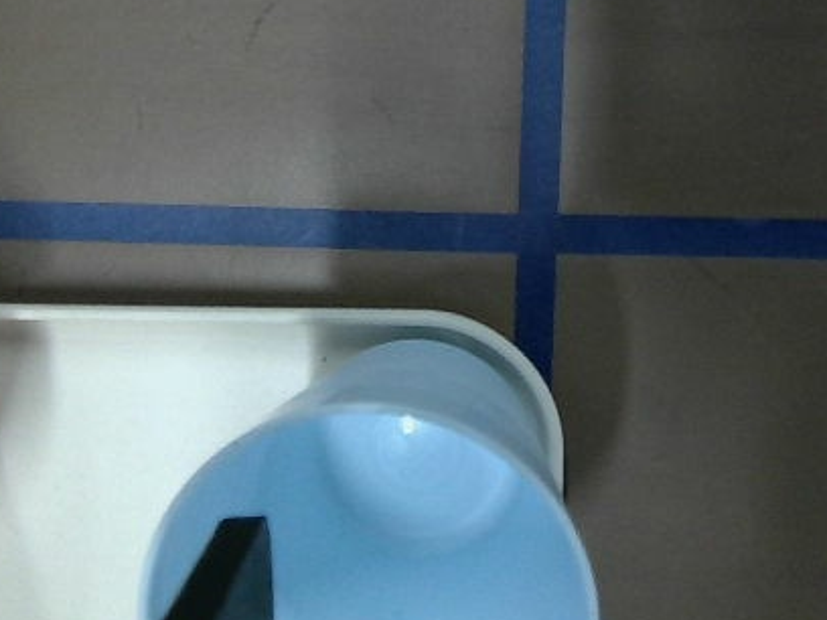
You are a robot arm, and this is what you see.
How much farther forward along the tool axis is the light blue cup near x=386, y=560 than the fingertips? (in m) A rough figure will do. 0.07 meters or so.
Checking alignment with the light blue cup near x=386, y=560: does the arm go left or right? Left.
